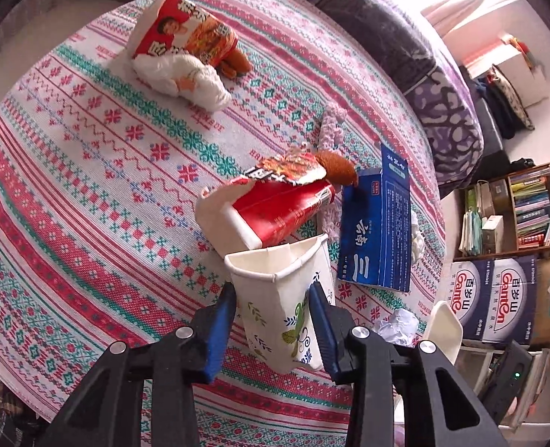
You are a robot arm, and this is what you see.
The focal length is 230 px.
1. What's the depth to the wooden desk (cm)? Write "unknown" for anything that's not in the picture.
unknown
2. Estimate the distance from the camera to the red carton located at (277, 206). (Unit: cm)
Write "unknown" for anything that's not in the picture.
Approx. 14.5 centimeters
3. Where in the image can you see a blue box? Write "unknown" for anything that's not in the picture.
(376, 228)
